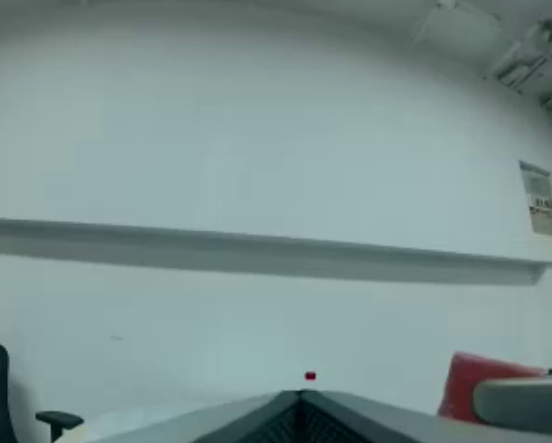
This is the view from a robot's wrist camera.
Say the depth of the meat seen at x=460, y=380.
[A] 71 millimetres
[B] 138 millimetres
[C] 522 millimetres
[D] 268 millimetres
[B]
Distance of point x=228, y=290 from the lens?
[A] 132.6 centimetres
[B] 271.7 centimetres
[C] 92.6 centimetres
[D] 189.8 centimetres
[A]
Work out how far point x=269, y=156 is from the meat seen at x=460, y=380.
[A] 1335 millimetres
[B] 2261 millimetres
[A]
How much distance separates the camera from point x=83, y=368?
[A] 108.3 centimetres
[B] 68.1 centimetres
[A]
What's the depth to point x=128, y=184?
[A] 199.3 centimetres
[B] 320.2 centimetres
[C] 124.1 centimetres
[C]
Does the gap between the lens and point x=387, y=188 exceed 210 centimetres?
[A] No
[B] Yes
[A]
